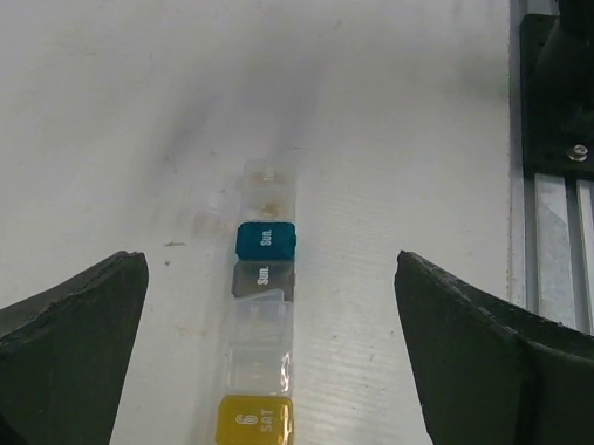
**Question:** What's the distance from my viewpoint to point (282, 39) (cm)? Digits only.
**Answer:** 46.2

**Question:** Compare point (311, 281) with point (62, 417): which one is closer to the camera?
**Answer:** point (62, 417)

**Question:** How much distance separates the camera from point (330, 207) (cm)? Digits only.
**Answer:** 35.0

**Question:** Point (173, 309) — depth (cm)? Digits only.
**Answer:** 31.0

